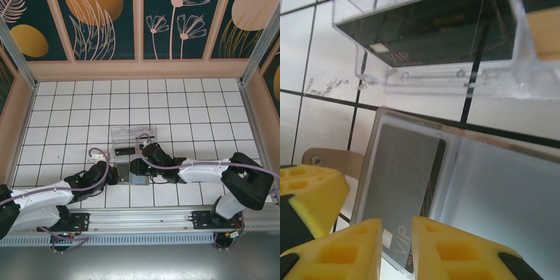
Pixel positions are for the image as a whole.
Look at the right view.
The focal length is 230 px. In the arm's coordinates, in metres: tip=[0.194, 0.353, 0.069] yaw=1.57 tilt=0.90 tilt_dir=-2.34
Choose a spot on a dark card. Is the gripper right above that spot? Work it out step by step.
Dark card: at (404, 170)
Spot straight below the gripper: (454, 212)
Offset right in the image ≈ -0.033 m
Offset up in the image ≈ 0.023 m
Image right, in the arm's axes = (cos(yaw), sin(yaw)) = (cos(1.57), sin(1.57)) = (0.001, 1.000)
Image up, in the arm's axes = (-sin(yaw), cos(yaw)) = (-1.000, 0.001)
Move = offset right · image right + offset up · image up = -0.033 · (0.001, 1.000) + 0.023 · (-1.000, 0.001) = (-0.023, -0.033) m
Target = tip + move = (0.194, 0.353) + (-0.023, -0.033) = (0.171, 0.320) m
Length of the move = √((-0.023)² + (-0.033)²) = 0.040 m
Lined up (within 0.02 m)? 0.040 ≥ 0.02, so no
